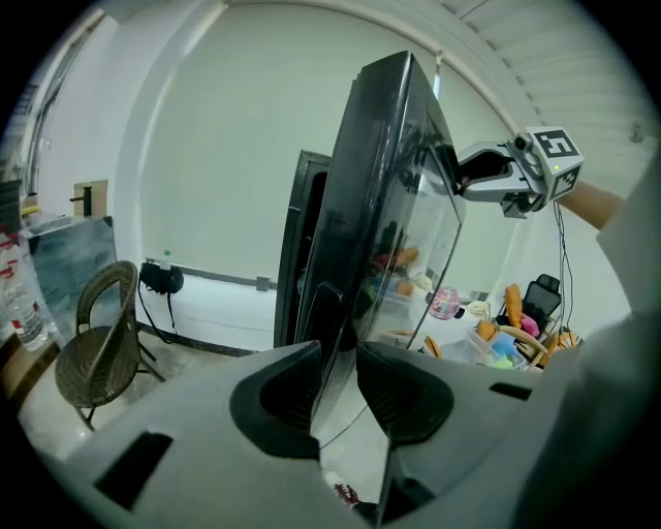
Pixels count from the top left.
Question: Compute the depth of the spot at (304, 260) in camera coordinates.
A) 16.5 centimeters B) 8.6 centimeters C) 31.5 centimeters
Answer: C

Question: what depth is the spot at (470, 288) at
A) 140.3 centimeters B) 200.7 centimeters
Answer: A

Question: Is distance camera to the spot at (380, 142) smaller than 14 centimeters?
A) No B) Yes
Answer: B

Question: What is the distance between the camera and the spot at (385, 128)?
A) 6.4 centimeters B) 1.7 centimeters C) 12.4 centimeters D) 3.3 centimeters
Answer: A

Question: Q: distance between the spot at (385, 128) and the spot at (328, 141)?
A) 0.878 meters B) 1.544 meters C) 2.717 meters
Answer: A

